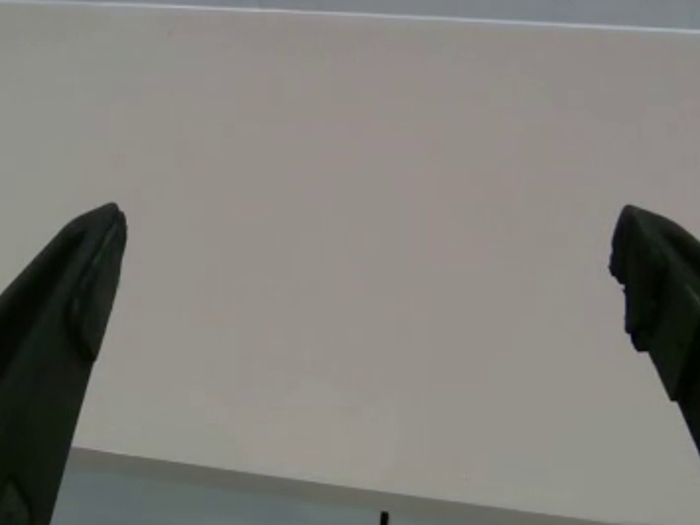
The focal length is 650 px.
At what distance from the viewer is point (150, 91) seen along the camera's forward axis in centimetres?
49.0

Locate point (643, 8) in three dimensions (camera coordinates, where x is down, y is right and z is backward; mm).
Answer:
(-254, 293, -645)

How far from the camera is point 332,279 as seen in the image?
1.169ft

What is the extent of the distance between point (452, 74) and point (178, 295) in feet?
0.939

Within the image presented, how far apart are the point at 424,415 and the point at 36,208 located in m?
0.271

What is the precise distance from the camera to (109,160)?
0.430m

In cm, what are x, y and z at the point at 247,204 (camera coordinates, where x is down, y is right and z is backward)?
(-3.6, -6.4, -39.8)

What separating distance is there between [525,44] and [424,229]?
0.249 meters

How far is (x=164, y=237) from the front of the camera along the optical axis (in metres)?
0.377

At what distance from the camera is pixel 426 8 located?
0.670m

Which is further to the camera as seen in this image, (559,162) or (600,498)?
(559,162)

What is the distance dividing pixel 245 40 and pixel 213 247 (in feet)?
0.829

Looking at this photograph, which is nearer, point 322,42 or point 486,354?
point 486,354

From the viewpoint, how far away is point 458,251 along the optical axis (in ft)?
1.216

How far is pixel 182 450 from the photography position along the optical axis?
29.6cm

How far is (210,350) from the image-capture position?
32.5cm

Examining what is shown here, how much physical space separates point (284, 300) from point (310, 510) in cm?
10.5

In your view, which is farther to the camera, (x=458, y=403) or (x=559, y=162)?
(x=559, y=162)

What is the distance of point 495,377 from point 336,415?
79 mm

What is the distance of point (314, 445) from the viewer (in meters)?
0.295

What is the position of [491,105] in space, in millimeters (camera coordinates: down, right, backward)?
(-115, 103, -473)
